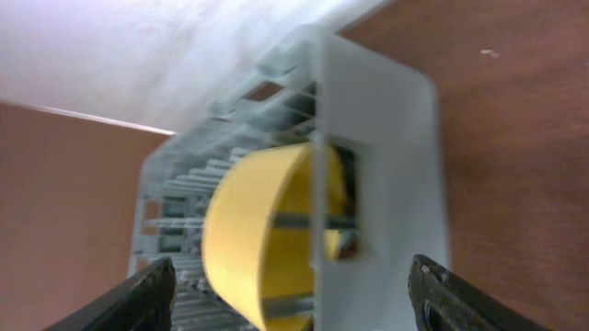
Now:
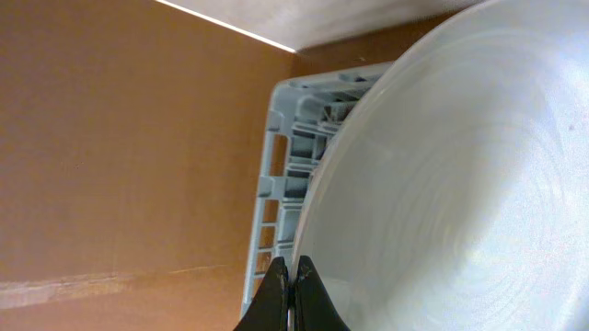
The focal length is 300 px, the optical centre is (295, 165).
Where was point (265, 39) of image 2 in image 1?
[156, 129]
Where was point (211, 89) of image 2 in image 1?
[107, 172]
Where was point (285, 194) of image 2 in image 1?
[159, 250]
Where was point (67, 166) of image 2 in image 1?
out of view
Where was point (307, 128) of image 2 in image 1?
[175, 193]
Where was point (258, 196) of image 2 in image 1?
[133, 254]
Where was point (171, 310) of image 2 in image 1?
out of view
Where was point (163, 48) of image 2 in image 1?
[63, 145]
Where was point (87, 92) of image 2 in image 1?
out of view
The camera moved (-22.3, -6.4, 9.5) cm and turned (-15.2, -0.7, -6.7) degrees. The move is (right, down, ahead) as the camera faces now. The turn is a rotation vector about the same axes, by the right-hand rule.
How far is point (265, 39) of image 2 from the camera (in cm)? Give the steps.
In image 1: (156, 129)
Lens distortion: small
Without the rotation = (156, 129) rotated by (15.2, 0.7, 6.7) degrees = (160, 27)
Disparity in x = 160 - 265 = -105 px
Pixels from centre = 160 - 295 = -135 px
Depth = (focal length · move right - pixels from centre · move ahead) / disparity = (300 · (-22.3) - (-135) · 9.5) / (-105) = (-6690 - (-1282.5)) / (-105) = -5407.5 / (-105) = 51.5 cm
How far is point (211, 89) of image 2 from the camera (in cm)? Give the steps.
In image 1: (107, 172)
Lens distortion: small
Without the rotation = (107, 172) rotated by (15.2, 0.7, 6.7) degrees = (110, 68)
Disparity in x = 110 - 211 = -101 px
Pixels from centre = 110 - 295 = -185 px
Depth = (focal length · move right - pixels from centre · move ahead) / disparity = (300 · (-22.3) - (-185) · 9.5) / (-101) = (-6690 - (-1757.5)) / (-101) = -4932.5 / (-101) = 48.8 cm
